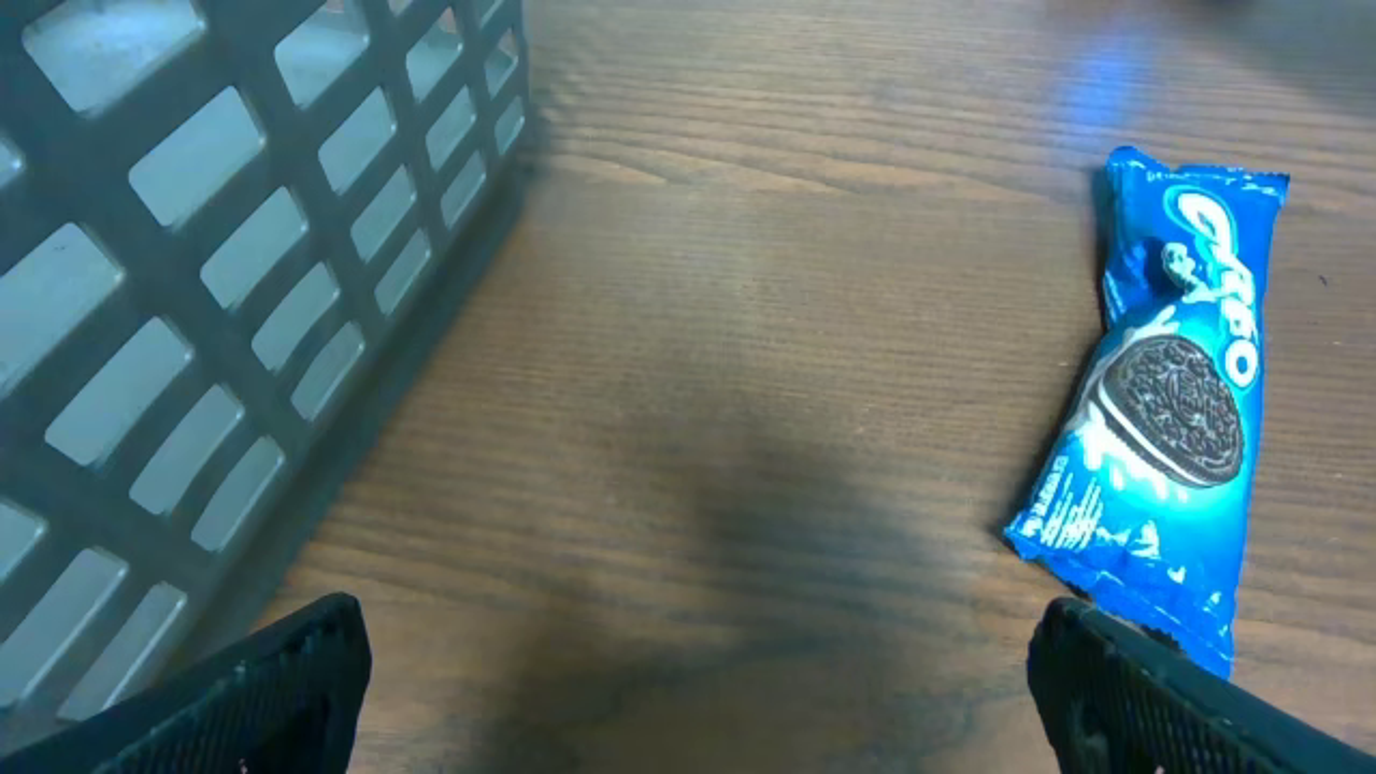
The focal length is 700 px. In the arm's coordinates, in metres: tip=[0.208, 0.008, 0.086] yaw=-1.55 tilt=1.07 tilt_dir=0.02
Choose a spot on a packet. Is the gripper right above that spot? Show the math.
Packet: at (1129, 523)
Spot straight below the gripper: (686, 744)
Gap right in the picture ≈ 0.118 m
Gap up in the picture ≈ 0.051 m
Picture right, in the arm's axes = (cos(yaw), sin(yaw)) = (cos(-1.55), sin(-1.55)) = (0.021, -1.000)
Picture up, in the arm's axes = (-sin(yaw), cos(yaw)) = (1.000, 0.021)
Move = gap right * picture right + gap up * picture up = 0.118 * (0.021, -1.000) + 0.051 * (1.000, 0.021) = (0.053, -0.117) m
New position = tip + move = (0.208, 0.008) + (0.053, -0.117) = (0.261, -0.109) m
Distance to move = sqrt(0.053^2 + (-0.117)^2) = 0.128 m
Lined up (within 0.02 m)? 0.128 >= 0.02, so no
